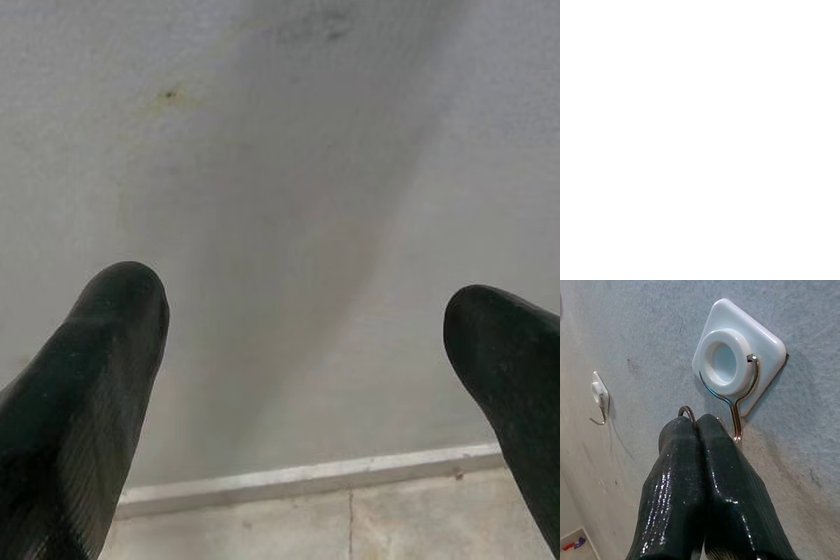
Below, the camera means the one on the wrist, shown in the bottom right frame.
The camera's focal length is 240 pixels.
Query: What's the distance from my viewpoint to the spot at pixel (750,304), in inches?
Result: roughly 4 in
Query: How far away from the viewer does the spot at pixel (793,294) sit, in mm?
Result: roughly 79 mm
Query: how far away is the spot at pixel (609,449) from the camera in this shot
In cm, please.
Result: roughly 33 cm
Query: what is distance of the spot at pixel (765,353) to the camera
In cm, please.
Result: roughly 9 cm
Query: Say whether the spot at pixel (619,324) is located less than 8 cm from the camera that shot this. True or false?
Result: false
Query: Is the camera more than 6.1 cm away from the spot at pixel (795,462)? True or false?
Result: true
